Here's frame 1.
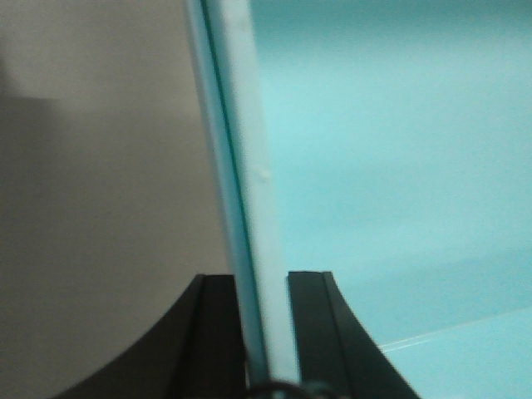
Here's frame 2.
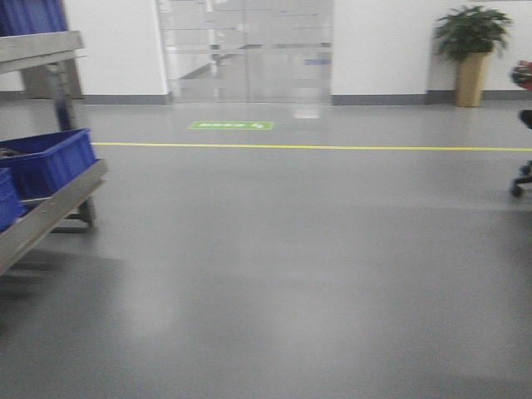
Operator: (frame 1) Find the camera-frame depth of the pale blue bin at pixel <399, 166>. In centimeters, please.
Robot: 20.9 cm
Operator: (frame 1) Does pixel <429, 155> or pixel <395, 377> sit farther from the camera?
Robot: pixel <429, 155>
